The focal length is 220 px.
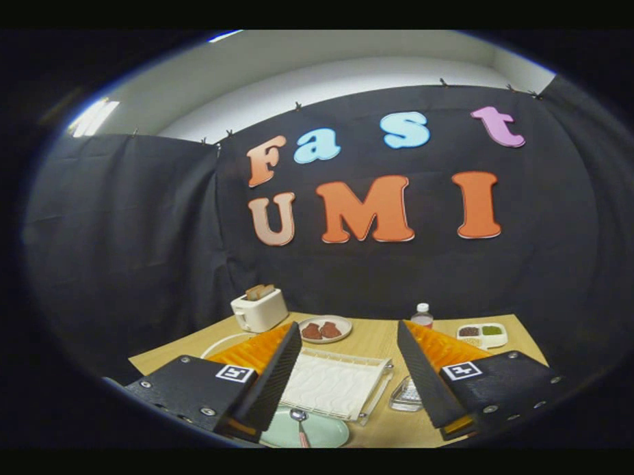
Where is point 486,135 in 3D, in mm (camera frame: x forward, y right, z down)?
(530, 565, -421)

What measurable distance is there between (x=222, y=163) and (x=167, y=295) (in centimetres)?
85.7

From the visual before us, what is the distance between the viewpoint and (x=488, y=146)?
53.5cm

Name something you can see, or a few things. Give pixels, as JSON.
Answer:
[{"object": "plate", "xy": [322, 434]}]

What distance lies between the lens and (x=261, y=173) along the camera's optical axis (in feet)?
3.27

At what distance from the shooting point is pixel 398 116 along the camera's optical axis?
2.186ft

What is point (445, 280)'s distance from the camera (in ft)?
2.13

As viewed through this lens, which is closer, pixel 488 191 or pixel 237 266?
pixel 488 191

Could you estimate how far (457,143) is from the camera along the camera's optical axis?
589 millimetres

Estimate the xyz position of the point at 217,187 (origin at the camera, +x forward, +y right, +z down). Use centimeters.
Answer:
(116.4, -57.3, -32.7)

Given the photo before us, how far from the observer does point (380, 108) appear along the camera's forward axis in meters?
0.69

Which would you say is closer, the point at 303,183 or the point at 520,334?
the point at 520,334

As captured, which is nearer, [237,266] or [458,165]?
[458,165]

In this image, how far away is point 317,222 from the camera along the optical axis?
86.7cm

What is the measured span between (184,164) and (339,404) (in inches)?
53.06

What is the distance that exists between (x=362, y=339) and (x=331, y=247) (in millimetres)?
403

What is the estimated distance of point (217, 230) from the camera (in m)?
1.15

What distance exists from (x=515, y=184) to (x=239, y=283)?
133.5cm
